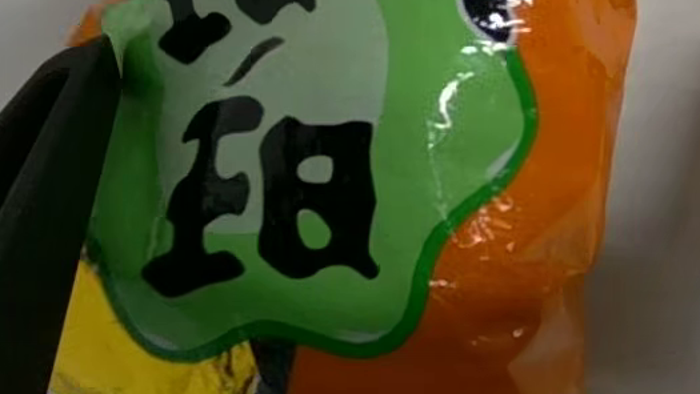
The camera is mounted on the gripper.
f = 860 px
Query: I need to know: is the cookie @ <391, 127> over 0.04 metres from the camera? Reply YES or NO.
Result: YES
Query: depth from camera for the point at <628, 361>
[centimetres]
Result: Approximately 14.0 centimetres
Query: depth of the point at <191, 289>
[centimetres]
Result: Approximately 11.1 centimetres
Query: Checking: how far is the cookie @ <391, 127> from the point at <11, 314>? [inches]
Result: Approximately 1.7 inches
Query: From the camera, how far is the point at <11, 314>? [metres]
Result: Approximately 0.086 metres
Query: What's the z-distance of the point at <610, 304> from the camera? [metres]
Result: Approximately 0.142 metres
